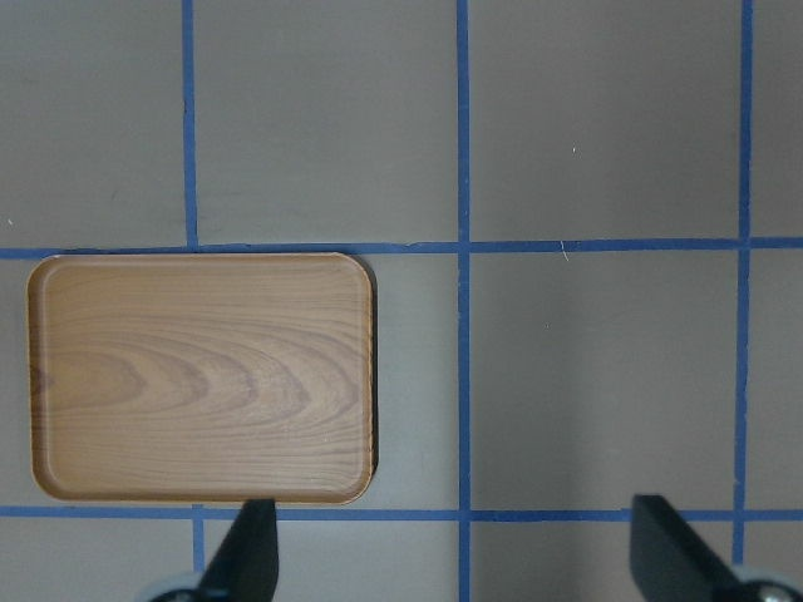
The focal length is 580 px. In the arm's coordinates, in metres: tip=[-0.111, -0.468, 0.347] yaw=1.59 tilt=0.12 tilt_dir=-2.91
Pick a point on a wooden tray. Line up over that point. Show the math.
Wooden tray: pixel (196, 376)
Spot straight below the gripper: (433, 370)
Error right in the picture ≈ -0.214 m
Error up in the picture ≈ -0.002 m
Picture right, in the arm's axes = (cos(yaw), sin(yaw)) = (cos(1.59), sin(1.59)) = (-0.019, 1.000)
Picture up, in the arm's axes = (-sin(yaw), cos(yaw)) = (-1.000, -0.019)
Move = error right × picture right + error up × picture up = -0.214 × (-0.019, 1.000) + (-0.002) × (-1.000, -0.019) = (0.006, -0.214) m
Target = tip + move = (-0.111, -0.468) + (0.006, -0.214) = (-0.105, -0.682) m
Distance to move = √(0.006² + (-0.214)²) = 0.214 m
Lined up to begin with (within 0.02 m)? 0.214 ≥ 0.02, so no
